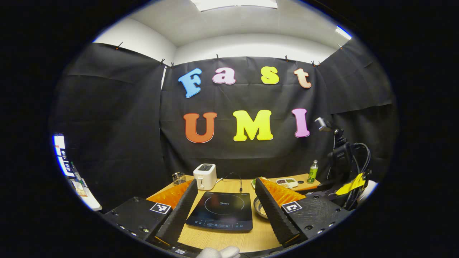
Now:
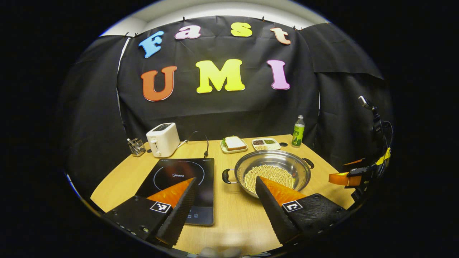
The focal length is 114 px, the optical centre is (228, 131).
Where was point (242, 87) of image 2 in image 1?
[271, 137]
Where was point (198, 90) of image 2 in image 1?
[235, 138]
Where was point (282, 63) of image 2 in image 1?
[304, 111]
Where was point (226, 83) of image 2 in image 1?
[258, 133]
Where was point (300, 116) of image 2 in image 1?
[315, 161]
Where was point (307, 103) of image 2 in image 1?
[323, 147]
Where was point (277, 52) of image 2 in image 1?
[300, 99]
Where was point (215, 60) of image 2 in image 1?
[249, 110]
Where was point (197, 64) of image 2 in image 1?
[234, 114]
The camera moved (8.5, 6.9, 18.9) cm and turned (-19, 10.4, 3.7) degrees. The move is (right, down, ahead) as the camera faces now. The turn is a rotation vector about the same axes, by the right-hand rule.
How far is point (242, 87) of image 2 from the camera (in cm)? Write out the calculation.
Match in image 1: (271, 137)
Lens distortion: too large to triangulate
Depth: about 74.6 cm
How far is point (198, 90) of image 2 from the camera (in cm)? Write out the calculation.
Match in image 1: (235, 138)
Lens distortion: too large to triangulate
Depth: about 72.0 cm
